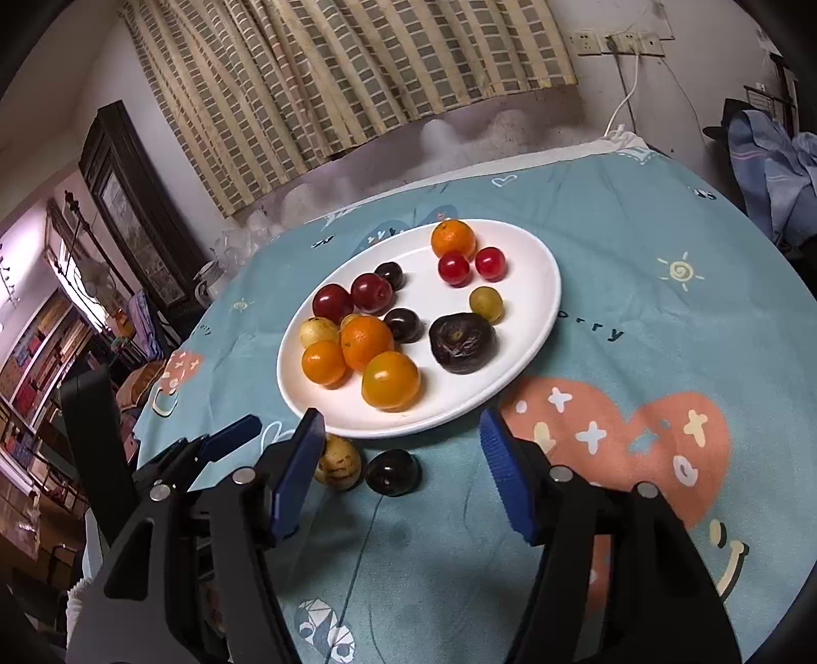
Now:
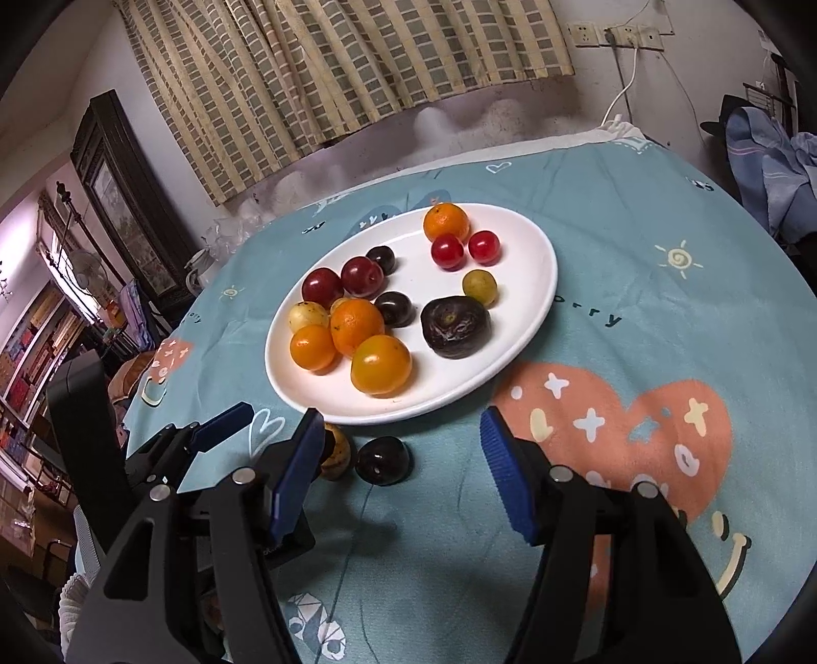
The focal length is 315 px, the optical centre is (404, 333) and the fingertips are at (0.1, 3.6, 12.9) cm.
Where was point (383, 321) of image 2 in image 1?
[392, 337]
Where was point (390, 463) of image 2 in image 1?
[399, 475]
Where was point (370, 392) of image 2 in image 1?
[380, 406]
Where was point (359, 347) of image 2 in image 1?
[369, 363]
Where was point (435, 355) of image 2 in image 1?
[443, 370]
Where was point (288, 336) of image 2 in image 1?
[299, 351]
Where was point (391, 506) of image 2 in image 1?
[400, 516]
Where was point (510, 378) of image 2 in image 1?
[515, 393]
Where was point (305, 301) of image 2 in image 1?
[315, 316]
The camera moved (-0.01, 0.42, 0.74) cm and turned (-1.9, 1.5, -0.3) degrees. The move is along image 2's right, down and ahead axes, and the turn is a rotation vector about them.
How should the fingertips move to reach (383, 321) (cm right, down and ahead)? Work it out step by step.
Same point in image 1: (392, 337)
Lens distortion: small
With the camera's turn undone = (392, 337) rotated by (1.9, -1.5, 0.3) degrees = (384, 326)
Shift in y = 326 - 321 = 5 px, too small to triangulate
Depth ≈ 23.1 cm
Right of the camera = (x - centre x) · depth / focal length = (383 - 404) · 23.1 / 315 = -1.5 cm
Down from the camera = (y - centre y) · depth / focal length = (321 - 333) · 23.1 / 315 = -0.9 cm
From the fingertips = (right, down, depth) - fingertips = (-1.5, -0.9, 23.1) - (0.1, 3.6, 12.9) = (-1.6, -4.5, 10.2) cm
Between the fingers? no
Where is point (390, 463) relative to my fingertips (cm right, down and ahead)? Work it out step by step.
Same point in image 1: (399, 475)
Lens distortion: small
With the camera's turn undone = (399, 475) rotated by (1.9, -1.5, 0.3) degrees = (390, 463)
Shift in x = 390 - 390 = 0 px, too small to triangulate
Depth ≈ 15.9 cm
Right of the camera ≈ -0.8 cm
Down from the camera ≈ 7.0 cm
From the fingertips = (right, down, depth) - fingertips = (-0.8, 7.0, 15.9) - (0.1, 3.6, 12.9) = (-0.9, 3.4, 3.0) cm
Between the fingers? no
